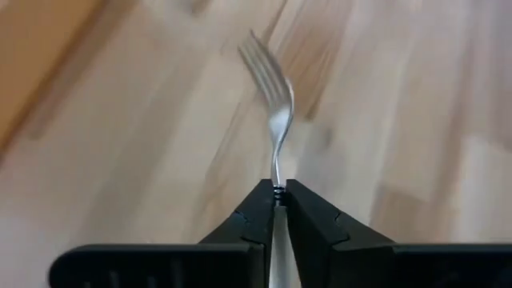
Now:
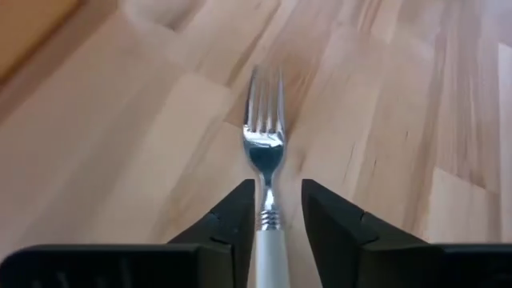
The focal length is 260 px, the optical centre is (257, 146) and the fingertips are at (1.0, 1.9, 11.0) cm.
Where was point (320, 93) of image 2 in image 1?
[344, 67]
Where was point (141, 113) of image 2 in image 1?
[172, 100]
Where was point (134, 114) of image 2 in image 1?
[165, 101]
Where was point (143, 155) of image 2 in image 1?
[178, 141]
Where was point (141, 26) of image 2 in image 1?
[163, 12]
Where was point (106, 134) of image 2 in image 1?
[143, 123]
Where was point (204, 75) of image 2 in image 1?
[229, 57]
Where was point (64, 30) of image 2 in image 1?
[92, 27]
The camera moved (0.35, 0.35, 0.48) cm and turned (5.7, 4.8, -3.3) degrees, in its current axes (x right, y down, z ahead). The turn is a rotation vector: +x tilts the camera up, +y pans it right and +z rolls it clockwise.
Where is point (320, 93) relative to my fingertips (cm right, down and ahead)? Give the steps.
Same point in image 1: (344, 67)
Lens distortion: small
With the camera's turn undone = (344, 67) rotated by (-5.7, -4.8, 3.3) degrees = (322, 100)
Shift in y = 100 - 93 = 7 px, too small to triangulate
Estimated depth ≈ 16.6 cm
Right of the camera = (x - centre x) × depth / focal length = (320 - 257) × 16.6 / 260 = 4.0 cm
Down from the camera = (y - centre y) × depth / focal length = (93 - 146) × 16.6 / 260 = -3.4 cm
From the fingertips = (right, down, depth) - fingertips = (4.0, -3.4, 16.6) - (1.0, 1.9, 11.0) = (3.0, -5.3, 5.6) cm
Would closing now pinch that exact spot? no
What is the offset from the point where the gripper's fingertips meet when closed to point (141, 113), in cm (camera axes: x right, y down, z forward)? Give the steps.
Same point in image 1: (172, 100)
Lens distortion: small
With the camera's turn undone = (172, 100) rotated by (-5.7, -4.8, 3.3) degrees = (151, 120)
Shift in x = 151 - 141 = 10 px
Pixels from centre = 151 - 257 = -106 px
Depth = (focal length × move right - pixels from centre × move ahead) / shift = (260 × 0.35 - (-106) × 0.48) / 10 = (91 - (-50.88)) / 10 = 141.88 / 10 = 14.2 cm
Right of the camera = (x - centre x) × depth / focal length = (141 - 257) × 14.2 / 260 = -6.3 cm
Down from the camera = (y - centre y) × depth / focal length = (113 - 146) × 14.2 / 260 = -1.8 cm
From the fingertips = (right, down, depth) - fingertips = (-6.3, -1.8, 14.2) - (1.0, 1.9, 11.0) = (-7.3, -3.7, 3.2) cm
Would closing now pinch that exact spot? no
